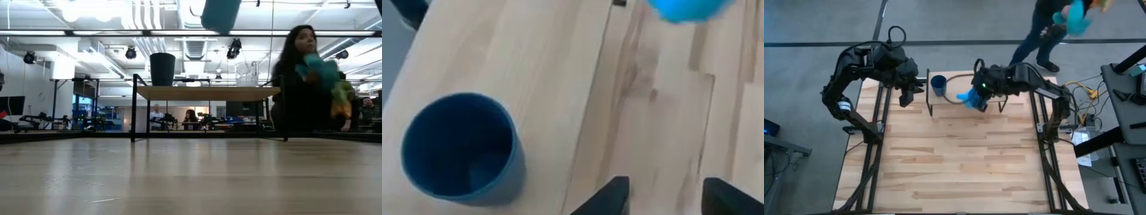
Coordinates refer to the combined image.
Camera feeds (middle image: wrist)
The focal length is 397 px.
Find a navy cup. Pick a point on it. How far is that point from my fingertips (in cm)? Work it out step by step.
Where the fingertips would meet: pixel (668, 194), depth ~ 11.0 cm
Navy cup: pixel (463, 149), depth ~ 34.1 cm
Forward = object depth - fingertip depth = 34.1 - 11.0 = 23.1 cm
Right of the fingertips ~ -15.6 cm
Down from the fingertips ~ 0.2 cm
Straight-line distance = sqrt(forward**2 + right**2 + down**2) = sqrt(23.1**2 + (-15.6)**2 + 0.2**2) = 27.9 cm
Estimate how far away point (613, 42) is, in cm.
60.3
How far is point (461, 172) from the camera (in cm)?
34.9
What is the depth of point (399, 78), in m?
0.397
